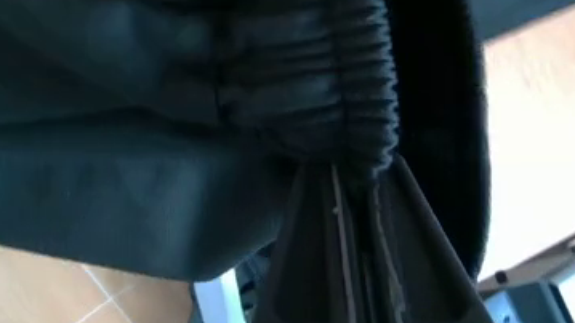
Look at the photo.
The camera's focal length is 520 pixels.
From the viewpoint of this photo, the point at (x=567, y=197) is 136cm away.
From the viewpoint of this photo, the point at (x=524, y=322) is 42cm away.
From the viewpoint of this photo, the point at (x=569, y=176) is 136cm away.
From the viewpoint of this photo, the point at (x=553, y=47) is 137cm away.
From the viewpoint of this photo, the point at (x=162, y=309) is 122cm away.
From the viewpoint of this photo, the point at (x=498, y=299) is 42cm away.
